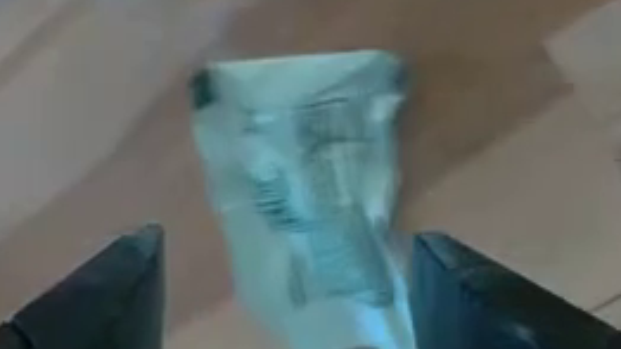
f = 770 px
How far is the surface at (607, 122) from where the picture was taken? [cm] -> It's about 12.5 cm away.
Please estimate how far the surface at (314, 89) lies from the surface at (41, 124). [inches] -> 1.8 in
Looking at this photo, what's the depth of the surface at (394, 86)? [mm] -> Depth: 120 mm.
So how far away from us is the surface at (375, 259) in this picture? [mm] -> It's 136 mm away.
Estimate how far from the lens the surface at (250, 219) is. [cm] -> Roughly 13.3 cm.
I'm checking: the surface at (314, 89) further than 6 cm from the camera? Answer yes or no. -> yes
